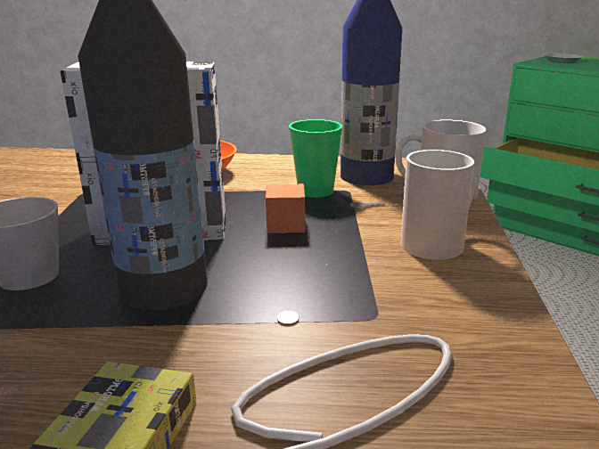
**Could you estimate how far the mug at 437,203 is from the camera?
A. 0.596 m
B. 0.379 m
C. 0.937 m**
A.

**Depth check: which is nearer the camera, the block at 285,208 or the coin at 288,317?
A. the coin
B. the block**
A.

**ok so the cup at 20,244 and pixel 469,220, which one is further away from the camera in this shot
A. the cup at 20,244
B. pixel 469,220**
B.

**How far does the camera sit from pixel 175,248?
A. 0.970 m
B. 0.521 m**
B.

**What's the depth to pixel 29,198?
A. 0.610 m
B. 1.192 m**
A.

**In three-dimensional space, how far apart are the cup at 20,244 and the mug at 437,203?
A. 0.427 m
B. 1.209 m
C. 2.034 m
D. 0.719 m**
A.

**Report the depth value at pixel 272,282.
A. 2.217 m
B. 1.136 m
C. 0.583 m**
C.

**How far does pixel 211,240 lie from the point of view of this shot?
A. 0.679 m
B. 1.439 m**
A.

